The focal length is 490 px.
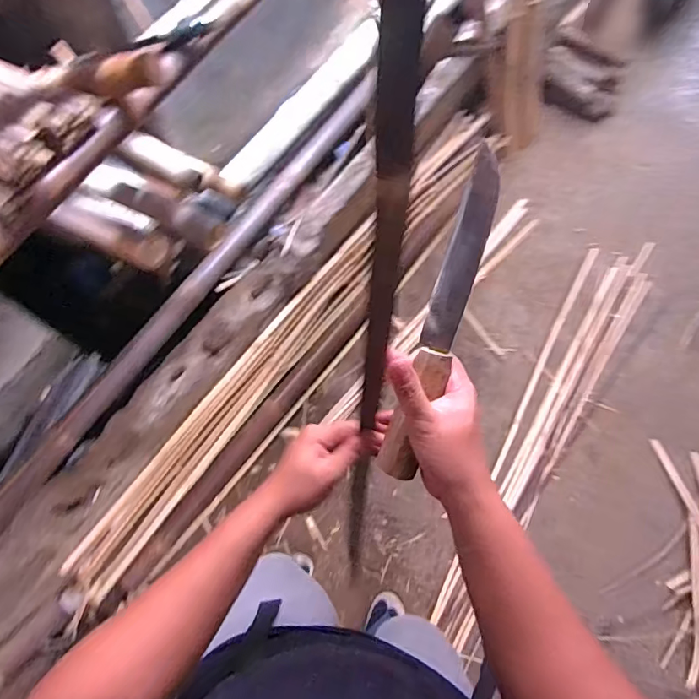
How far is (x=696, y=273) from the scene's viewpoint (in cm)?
178.9

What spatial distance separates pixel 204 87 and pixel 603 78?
5.075 ft

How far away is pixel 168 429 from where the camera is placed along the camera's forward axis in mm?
1391

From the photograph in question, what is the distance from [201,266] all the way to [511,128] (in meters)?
1.34

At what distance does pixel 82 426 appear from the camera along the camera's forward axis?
1.24 m

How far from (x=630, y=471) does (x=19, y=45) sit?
1.93m

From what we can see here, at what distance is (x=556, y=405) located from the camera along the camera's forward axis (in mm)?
1624

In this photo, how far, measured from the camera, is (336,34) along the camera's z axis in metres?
1.84

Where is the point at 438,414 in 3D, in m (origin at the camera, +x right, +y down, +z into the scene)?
(0.073, 0.054, 0.403)

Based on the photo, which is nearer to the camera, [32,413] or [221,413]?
[221,413]

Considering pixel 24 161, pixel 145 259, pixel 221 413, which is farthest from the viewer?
pixel 221 413

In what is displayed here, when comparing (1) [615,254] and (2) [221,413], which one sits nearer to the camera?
(2) [221,413]

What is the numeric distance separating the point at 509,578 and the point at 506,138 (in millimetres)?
1920

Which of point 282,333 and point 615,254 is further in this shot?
point 615,254

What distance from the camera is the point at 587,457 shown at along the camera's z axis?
1.55m

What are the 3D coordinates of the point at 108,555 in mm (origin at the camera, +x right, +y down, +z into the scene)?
(-653, 559, 1329)

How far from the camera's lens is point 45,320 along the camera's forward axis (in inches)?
67.96

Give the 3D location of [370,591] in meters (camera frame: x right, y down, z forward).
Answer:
(0.059, 0.694, 1.408)

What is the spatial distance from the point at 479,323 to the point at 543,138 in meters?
0.89

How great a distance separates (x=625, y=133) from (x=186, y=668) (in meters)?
2.39

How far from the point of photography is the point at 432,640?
0.81 meters

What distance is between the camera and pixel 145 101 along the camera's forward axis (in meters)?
0.90

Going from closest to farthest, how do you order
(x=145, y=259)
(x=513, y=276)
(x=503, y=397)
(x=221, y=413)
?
1. (x=145, y=259)
2. (x=221, y=413)
3. (x=503, y=397)
4. (x=513, y=276)
